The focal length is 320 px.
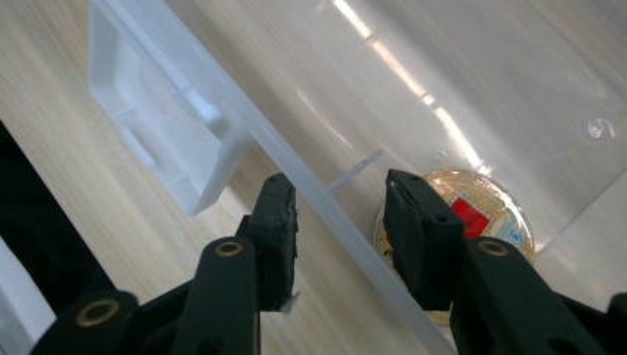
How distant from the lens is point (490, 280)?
0.06 meters

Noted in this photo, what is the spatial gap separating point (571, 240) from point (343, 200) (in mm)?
124

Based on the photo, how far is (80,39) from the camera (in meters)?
0.18

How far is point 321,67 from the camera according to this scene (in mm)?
183

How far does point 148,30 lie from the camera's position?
88 mm

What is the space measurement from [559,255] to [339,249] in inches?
4.63

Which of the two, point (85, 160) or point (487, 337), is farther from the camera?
point (85, 160)

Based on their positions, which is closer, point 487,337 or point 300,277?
point 487,337

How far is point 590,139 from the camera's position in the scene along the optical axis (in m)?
0.18

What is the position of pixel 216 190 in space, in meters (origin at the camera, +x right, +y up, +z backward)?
(-0.030, -0.004, -0.099)

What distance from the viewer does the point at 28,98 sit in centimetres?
17.9

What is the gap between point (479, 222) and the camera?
143 mm

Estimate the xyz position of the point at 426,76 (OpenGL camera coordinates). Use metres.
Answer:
(0.065, 0.058, -0.183)

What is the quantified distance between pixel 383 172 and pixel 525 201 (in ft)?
0.26

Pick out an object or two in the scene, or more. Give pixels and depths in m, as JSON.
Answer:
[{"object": "red label", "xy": [472, 216], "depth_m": 0.143}]

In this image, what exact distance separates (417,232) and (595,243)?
157 millimetres

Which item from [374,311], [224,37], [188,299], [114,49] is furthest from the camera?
[224,37]

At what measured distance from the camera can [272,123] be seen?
17.7 cm
